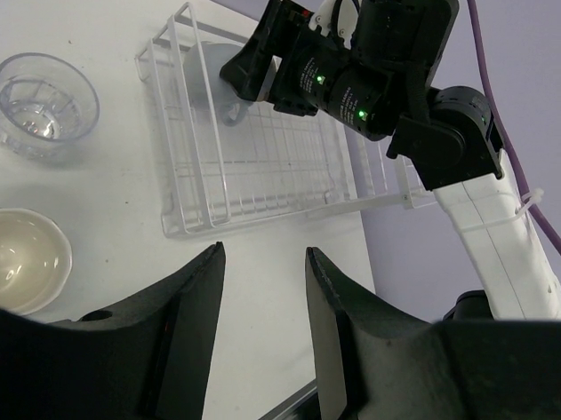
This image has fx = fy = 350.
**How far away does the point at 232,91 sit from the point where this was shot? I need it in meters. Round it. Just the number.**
0.46

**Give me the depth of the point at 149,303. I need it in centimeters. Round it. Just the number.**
8

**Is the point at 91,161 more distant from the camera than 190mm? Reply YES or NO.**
YES

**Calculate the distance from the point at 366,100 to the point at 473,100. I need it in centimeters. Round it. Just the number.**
8

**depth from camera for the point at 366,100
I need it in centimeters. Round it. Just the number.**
30

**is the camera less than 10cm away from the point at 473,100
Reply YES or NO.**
NO

